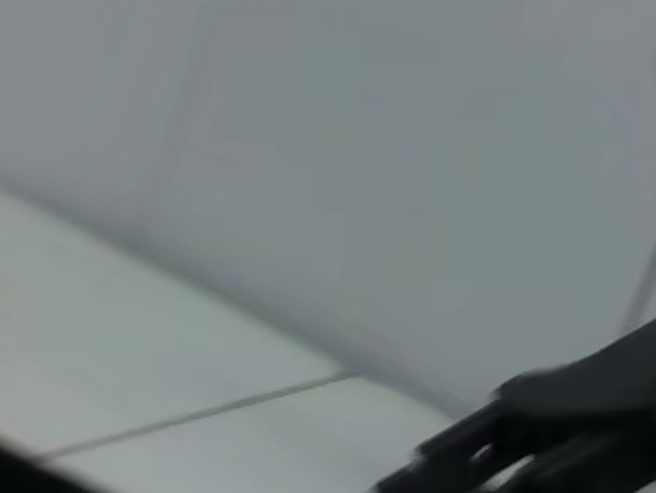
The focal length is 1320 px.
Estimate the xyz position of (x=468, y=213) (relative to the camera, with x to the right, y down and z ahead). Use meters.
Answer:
(0.101, -0.024, 0.976)

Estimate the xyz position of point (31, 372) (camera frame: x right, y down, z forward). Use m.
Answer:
(-0.164, 0.070, 0.724)

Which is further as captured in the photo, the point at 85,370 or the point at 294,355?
the point at 294,355

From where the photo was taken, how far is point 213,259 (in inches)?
41.44

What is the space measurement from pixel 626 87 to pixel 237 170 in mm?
297

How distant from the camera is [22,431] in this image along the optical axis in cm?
64.5

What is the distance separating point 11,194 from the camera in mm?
1074

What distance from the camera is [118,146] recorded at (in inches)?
42.34

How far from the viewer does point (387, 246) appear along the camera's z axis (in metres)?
1.000

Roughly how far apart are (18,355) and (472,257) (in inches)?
14.62

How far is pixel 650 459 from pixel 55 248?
56.3 centimetres

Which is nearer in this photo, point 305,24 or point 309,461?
point 309,461

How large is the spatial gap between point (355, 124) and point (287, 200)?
0.262 feet

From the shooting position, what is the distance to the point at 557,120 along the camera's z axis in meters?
0.949

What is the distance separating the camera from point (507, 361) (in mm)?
974

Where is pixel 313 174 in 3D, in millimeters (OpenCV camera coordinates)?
(-11, -55, 1017)

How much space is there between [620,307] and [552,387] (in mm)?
427

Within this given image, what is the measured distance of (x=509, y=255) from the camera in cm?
96.8

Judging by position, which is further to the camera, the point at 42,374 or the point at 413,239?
the point at 413,239

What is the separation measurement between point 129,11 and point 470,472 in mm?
638

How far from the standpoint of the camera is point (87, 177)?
1088mm
